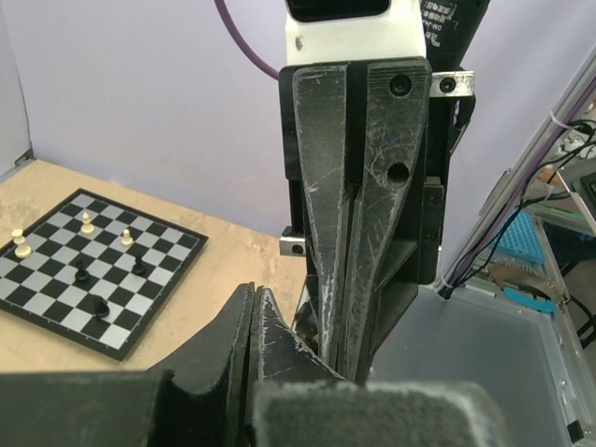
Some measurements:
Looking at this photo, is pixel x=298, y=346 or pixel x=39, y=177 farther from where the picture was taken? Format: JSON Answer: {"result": "pixel x=39, y=177"}
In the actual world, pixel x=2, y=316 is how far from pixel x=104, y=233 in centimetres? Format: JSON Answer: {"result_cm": 22.7}
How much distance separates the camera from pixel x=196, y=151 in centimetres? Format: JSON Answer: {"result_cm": 86.3}
